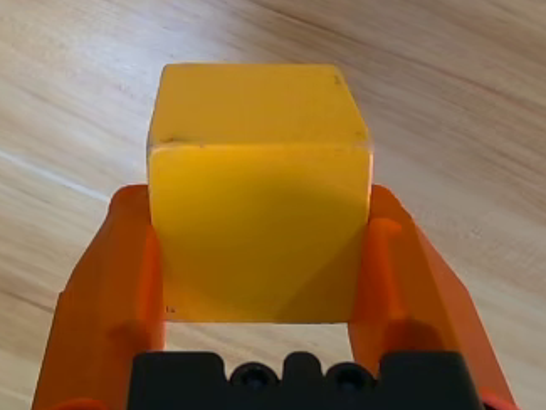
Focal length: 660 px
Operator: Could a parallel gripper set to 66 mm close around the yellow block seen at (257, 148)? (yes/no)
Robot: Yes
Operator: How far from the camera would you say the yellow block seen at (257, 148) is? Roughly is fine.
Robot: Approximately 118 mm
